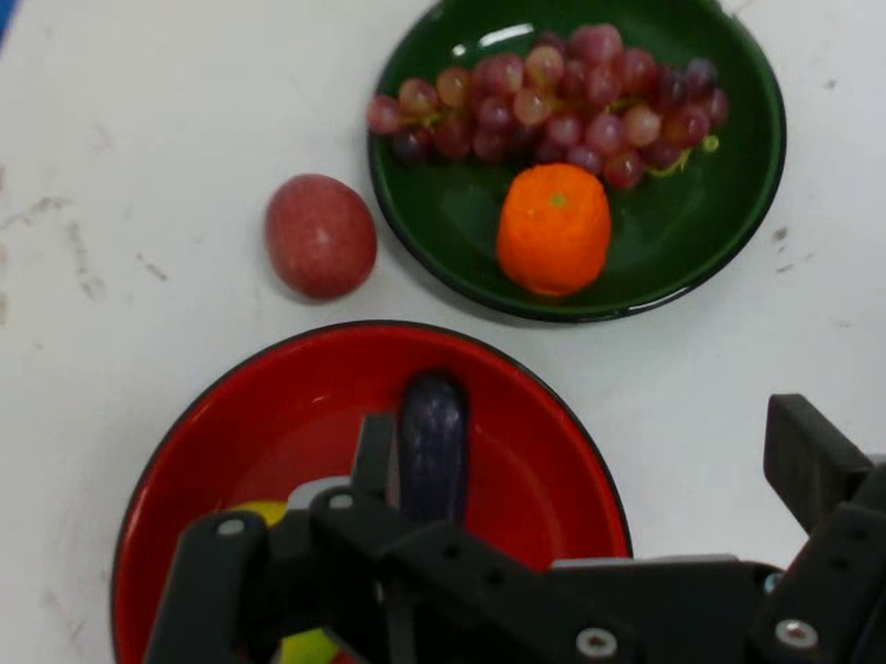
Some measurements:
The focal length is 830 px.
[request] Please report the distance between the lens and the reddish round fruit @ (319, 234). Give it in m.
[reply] 0.417 m
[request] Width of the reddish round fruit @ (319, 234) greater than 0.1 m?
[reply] No
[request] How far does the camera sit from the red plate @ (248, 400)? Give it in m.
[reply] 0.426 m
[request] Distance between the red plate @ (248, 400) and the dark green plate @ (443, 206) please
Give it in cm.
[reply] 15.1 cm
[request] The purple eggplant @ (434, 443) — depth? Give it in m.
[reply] 0.392 m
